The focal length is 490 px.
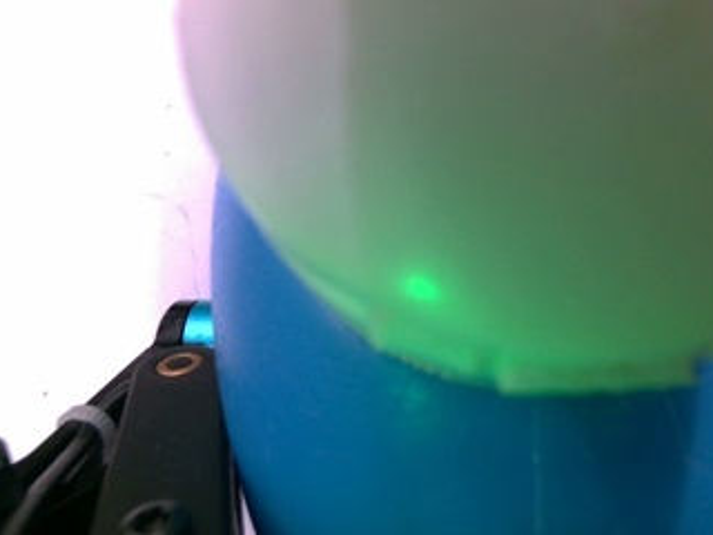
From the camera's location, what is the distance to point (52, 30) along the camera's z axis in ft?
1.058

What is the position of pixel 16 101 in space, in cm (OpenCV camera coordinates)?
(-20.5, -10.0, 30.9)

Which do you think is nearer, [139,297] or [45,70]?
[139,297]

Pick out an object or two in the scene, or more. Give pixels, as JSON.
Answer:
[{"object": "bottle", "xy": [482, 444]}]

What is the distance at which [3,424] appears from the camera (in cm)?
25.3

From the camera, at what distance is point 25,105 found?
308 mm

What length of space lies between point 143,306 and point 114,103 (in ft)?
0.425

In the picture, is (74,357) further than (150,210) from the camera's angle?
No

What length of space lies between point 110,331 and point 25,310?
4.8 centimetres

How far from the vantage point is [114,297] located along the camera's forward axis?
0.267 meters

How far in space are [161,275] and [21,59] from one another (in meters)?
0.177

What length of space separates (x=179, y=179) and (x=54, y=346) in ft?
0.357

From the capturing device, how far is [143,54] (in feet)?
1.022

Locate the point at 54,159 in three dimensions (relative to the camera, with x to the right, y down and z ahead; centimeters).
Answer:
(-17.4, -6.3, 29.5)

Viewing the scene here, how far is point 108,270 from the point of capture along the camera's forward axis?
0.892 feet

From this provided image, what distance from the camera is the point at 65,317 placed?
0.266 m

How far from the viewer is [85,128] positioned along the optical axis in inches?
11.79
